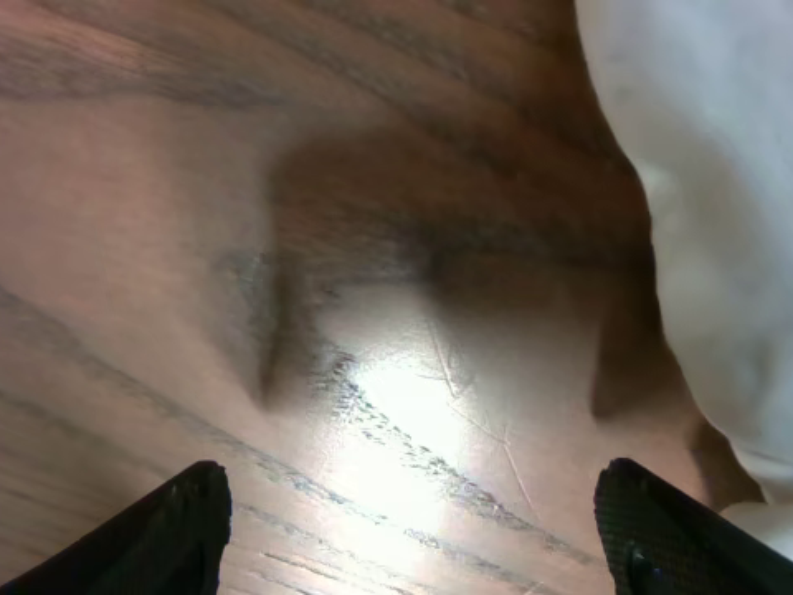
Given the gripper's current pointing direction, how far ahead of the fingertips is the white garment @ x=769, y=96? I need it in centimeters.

1.6

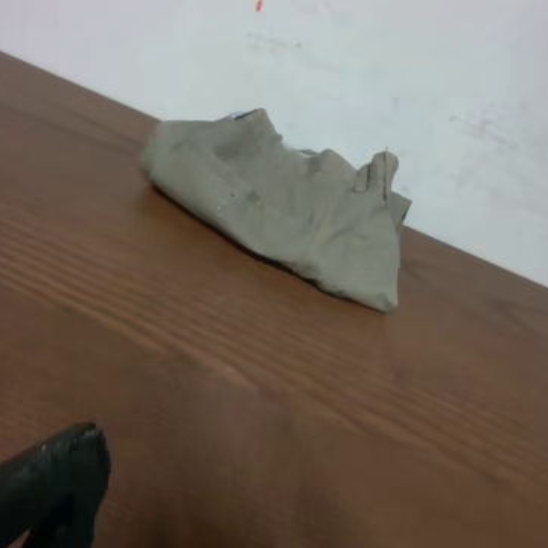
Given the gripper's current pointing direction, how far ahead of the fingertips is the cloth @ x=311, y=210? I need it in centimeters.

37.1

